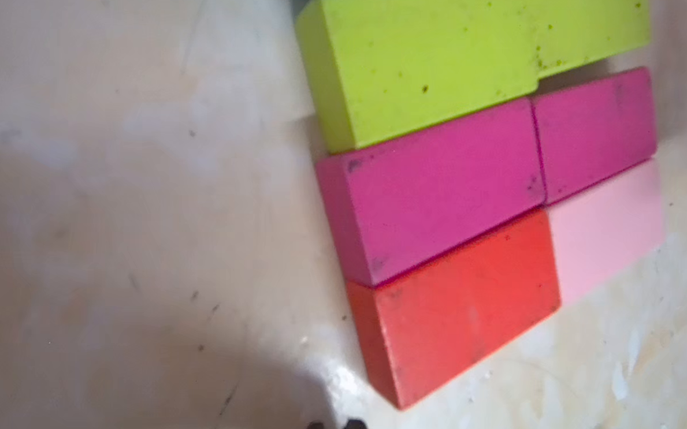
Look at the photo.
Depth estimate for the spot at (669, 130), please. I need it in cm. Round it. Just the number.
17
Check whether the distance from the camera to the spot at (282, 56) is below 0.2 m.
yes
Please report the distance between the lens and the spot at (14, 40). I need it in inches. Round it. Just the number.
3
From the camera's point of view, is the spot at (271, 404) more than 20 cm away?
no
